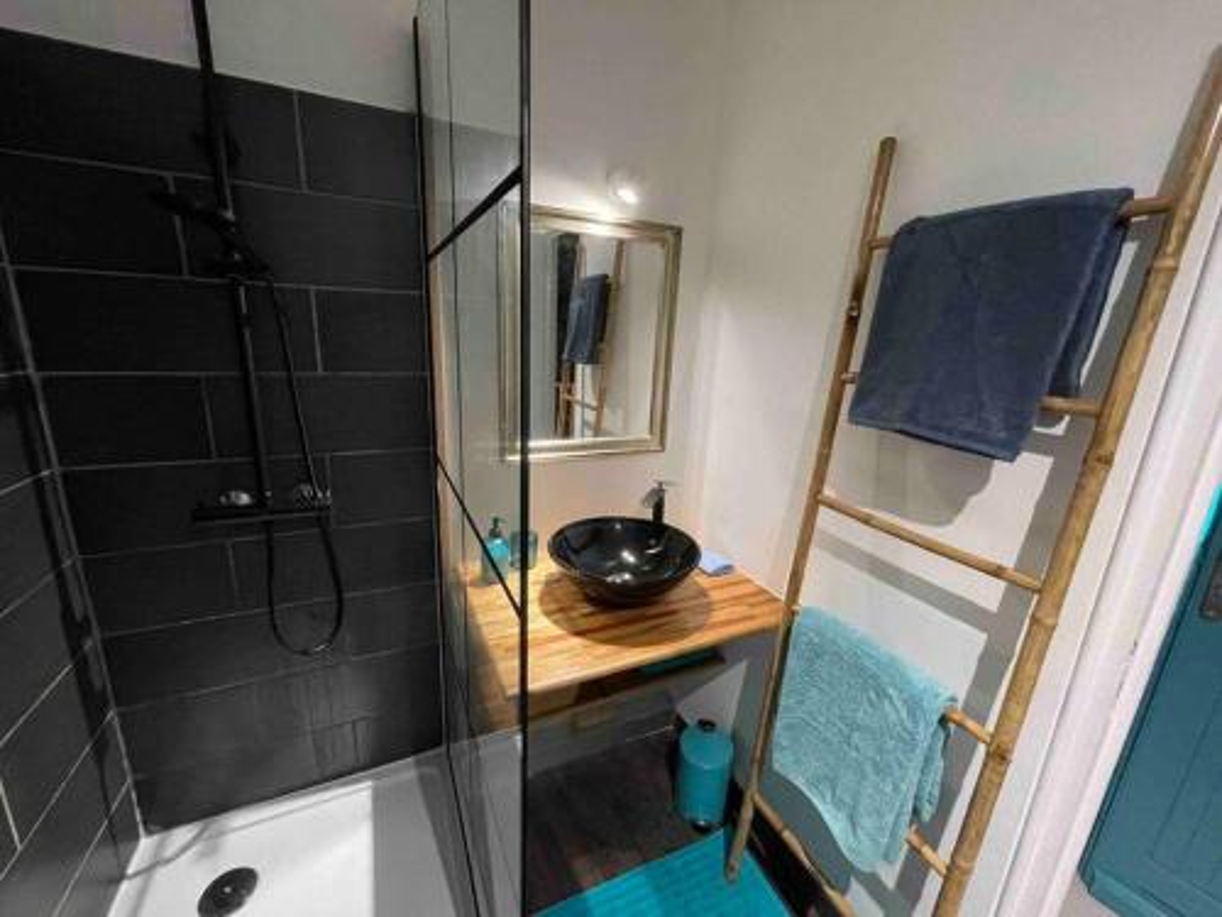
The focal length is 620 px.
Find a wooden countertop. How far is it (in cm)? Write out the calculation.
Location: (609, 629)
Opposite edges: (480, 641), (780, 610)
Size in the image = √((780 − 480)² + (641 − 610)²) = 302 px
True size ≈ 66.3 cm
Depth = focal length × true size ÷ size in the image = 620 × 66.3 ÷ 302 = 136.1 cm
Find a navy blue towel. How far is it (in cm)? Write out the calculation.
Location: (988, 319)
Opposite edges: (881, 429), (1113, 189)
Size in the image = √((1113 − 881)² + (429 − 189)²) = 334 px
True size ≈ 52.0 cm
Depth = focal length × true size ÷ size in the image = 620 × 52.0 ÷ 334 = 96.5 cm
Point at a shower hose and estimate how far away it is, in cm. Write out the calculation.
Location: (306, 492)
Opposite edges: (267, 277), (311, 654)
Size in the image = √((311 − 267)² + (654 − 277)²) = 380 px
True size ≈ 83.0 cm
Depth = focal length × true size ÷ size in the image = 620 × 83.0 ÷ 380 = 135.4 cm
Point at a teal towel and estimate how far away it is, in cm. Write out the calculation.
Location: (859, 737)
Opposite edges: (822, 612), (895, 859)
Size in the image = √((895 − 822)² + (859 − 612)²) = 258 px
True size ≈ 49.4 cm
Depth = focal length × true size ÷ size in the image = 620 × 49.4 ÷ 258 = 118.7 cm
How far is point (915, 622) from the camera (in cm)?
117.7
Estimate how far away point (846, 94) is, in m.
1.221
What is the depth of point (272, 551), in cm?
135.1
